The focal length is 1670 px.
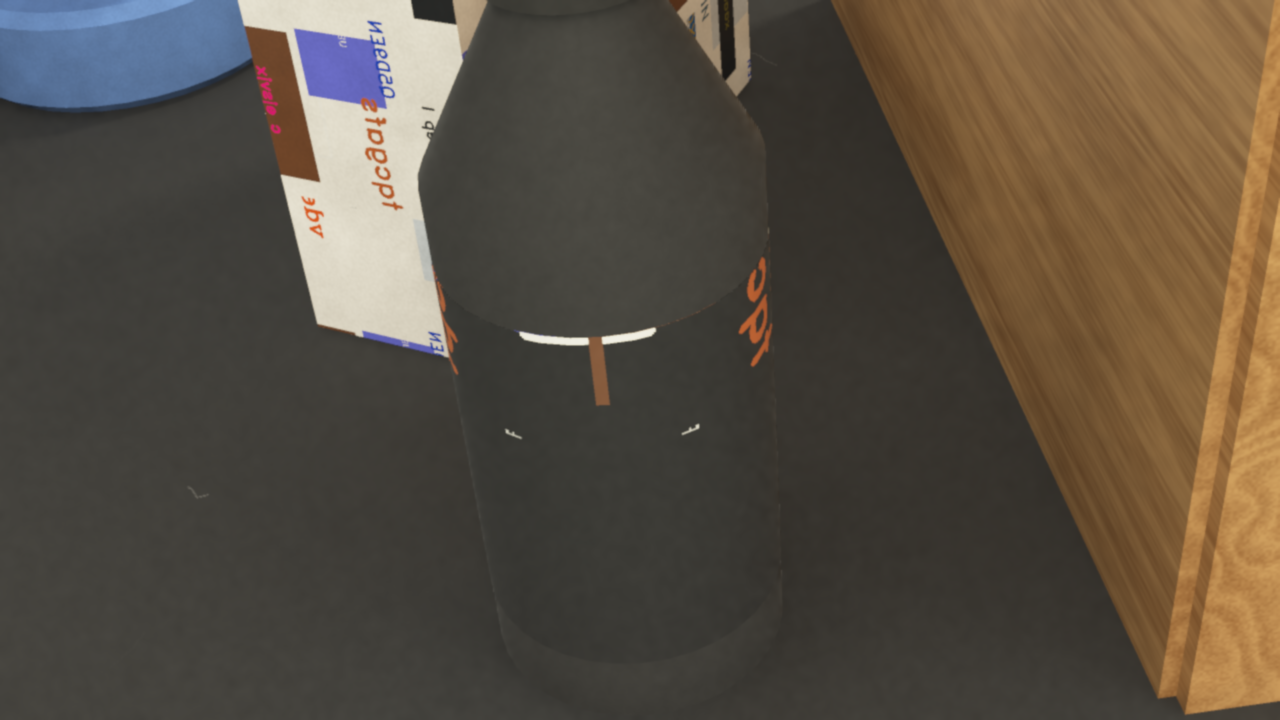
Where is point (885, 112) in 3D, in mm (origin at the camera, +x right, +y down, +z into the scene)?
(73, -73, 495)

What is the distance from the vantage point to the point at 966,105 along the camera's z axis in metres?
0.40

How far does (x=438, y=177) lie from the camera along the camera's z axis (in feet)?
0.89

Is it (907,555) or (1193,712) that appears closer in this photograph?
(1193,712)

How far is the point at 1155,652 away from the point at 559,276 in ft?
0.46

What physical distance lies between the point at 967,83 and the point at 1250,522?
0.487 feet

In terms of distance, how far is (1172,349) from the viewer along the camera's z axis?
285 mm

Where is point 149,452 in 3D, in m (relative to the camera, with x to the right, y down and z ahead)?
(-0.117, 0.022, 0.399)

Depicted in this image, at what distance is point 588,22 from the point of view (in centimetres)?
25.2

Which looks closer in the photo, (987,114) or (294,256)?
(987,114)

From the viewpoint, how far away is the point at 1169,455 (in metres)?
0.29

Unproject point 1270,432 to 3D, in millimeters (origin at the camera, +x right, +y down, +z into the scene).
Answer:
(103, 12, 272)

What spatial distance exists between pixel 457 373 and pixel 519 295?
0.03 meters

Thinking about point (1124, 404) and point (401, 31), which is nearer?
point (1124, 404)

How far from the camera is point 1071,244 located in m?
0.33

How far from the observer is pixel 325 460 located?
392mm

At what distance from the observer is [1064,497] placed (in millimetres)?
362

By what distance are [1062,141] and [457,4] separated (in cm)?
12.8

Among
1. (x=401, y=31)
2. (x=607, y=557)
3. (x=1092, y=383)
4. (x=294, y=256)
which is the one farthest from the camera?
(x=294, y=256)

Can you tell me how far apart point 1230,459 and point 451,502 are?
17.3cm

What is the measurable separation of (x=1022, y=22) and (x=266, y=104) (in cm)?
17.3

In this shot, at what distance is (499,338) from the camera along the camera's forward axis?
0.27 m

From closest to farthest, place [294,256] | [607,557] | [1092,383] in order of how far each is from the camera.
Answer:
[607,557]
[1092,383]
[294,256]
